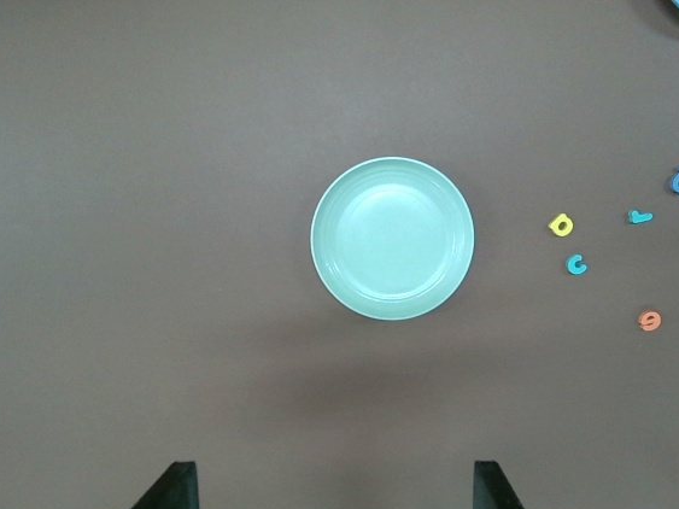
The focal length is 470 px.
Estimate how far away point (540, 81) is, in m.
0.551
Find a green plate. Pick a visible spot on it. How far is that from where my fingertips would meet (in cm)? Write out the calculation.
Where the fingertips would meet: at (337, 471), depth ≈ 16.4 cm
Green plate: at (391, 238), depth ≈ 58.3 cm
Forward = object depth - fingertip depth = 58.3 - 16.4 = 41.9 cm
Right of the fingertips ≈ 4.1 cm
Down from the fingertips ≈ -13.3 cm
Distance = √(forward² + right² + down²) = √(41.9² + 4.1² + (-13.3)²) = 44.2 cm
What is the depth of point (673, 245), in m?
0.591
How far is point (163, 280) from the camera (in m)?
0.598
